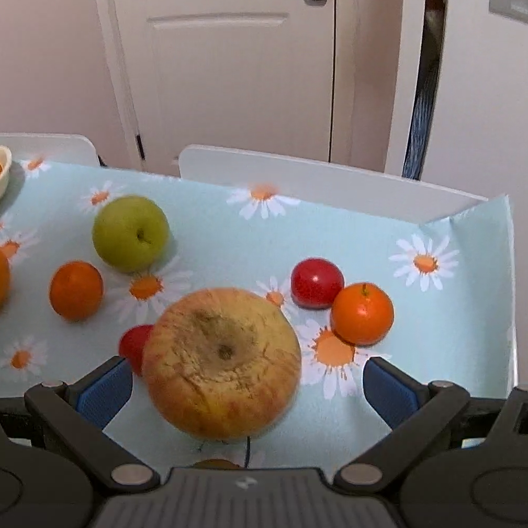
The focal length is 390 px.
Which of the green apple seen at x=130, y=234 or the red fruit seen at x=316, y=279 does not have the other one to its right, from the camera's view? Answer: the red fruit
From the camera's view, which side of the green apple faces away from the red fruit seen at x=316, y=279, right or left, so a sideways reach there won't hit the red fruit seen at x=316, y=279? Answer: left
